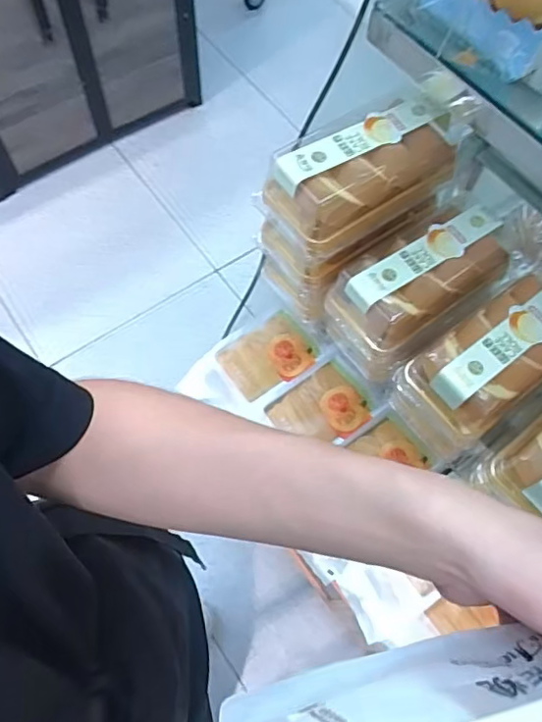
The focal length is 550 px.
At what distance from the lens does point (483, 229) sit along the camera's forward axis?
609 mm

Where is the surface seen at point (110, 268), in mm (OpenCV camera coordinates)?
(-517, -299, 1785)

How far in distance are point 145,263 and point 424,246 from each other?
1368 mm

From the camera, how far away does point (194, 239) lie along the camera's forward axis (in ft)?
6.253

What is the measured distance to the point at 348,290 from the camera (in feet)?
1.894

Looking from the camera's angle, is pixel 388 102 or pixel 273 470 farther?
pixel 388 102

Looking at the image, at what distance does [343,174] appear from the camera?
547 mm

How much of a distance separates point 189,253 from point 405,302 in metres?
1.394

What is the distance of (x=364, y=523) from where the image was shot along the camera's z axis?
26.0 centimetres

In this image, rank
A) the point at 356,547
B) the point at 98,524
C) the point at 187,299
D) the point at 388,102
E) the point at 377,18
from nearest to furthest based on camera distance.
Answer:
1. the point at 356,547
2. the point at 98,524
3. the point at 377,18
4. the point at 388,102
5. the point at 187,299

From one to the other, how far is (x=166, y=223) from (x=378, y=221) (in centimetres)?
143.4

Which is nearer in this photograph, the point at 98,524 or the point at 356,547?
the point at 356,547

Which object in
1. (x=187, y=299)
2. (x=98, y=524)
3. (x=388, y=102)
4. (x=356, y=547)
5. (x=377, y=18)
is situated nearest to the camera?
(x=356, y=547)

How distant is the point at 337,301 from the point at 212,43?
2220mm

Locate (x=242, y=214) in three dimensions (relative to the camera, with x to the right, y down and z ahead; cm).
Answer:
(-10.3, -52.3, 197.2)

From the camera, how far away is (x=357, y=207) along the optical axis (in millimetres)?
559

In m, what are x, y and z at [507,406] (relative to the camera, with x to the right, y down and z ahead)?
(0.231, 0.045, 0.542)

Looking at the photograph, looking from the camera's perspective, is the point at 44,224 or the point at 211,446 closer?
the point at 211,446

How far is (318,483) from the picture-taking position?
0.874ft

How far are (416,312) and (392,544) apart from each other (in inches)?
14.28

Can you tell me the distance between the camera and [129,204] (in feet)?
6.236

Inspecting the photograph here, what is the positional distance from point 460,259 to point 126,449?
432 mm

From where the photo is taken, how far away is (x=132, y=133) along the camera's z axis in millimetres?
2061
